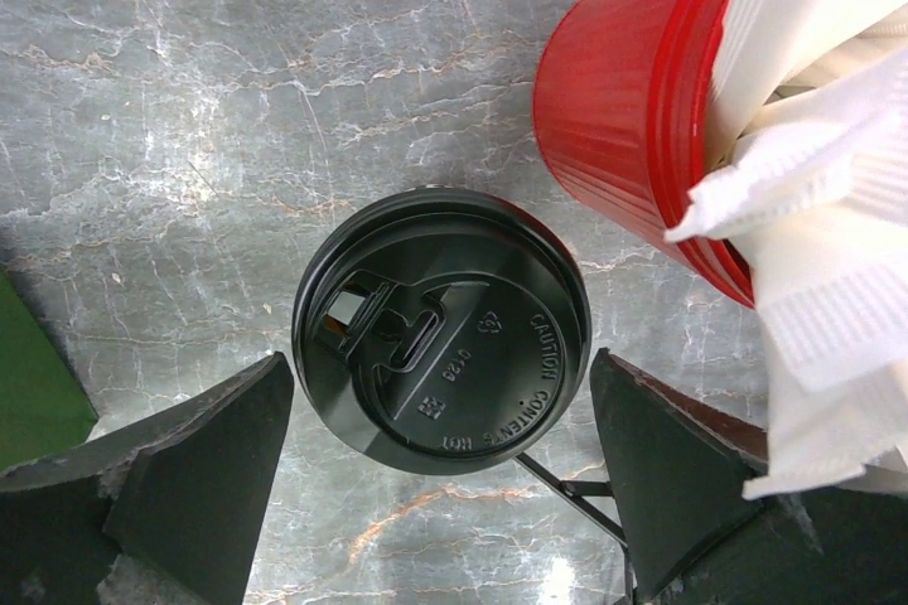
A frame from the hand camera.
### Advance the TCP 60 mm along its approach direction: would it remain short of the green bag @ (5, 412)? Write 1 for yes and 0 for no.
0

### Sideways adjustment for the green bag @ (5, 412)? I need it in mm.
185 mm left.

